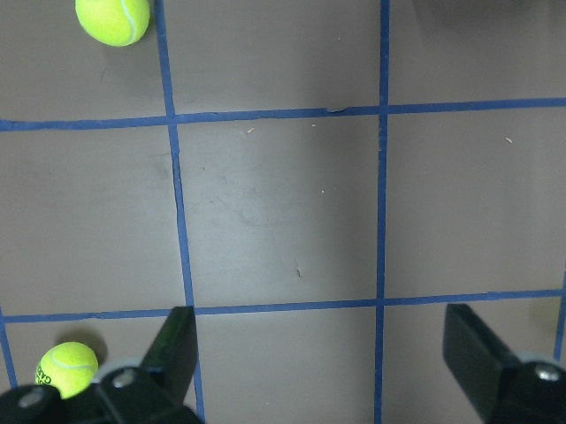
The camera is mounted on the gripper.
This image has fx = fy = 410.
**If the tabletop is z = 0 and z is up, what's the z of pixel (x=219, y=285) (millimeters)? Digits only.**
0

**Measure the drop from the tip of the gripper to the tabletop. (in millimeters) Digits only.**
335

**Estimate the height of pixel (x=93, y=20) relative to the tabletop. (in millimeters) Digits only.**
60

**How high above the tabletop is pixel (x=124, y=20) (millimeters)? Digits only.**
55

